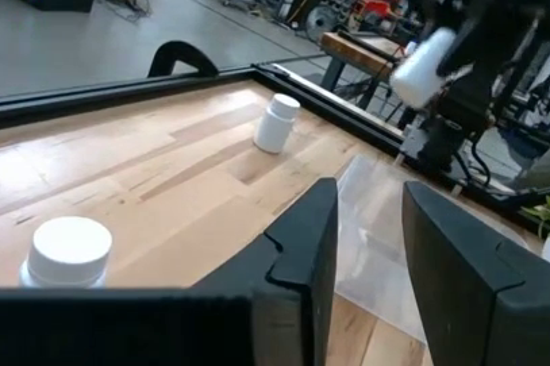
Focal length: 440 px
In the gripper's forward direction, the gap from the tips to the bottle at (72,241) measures 9.8 cm.
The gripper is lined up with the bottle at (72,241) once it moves 14.9 cm left and 7.9 cm down.
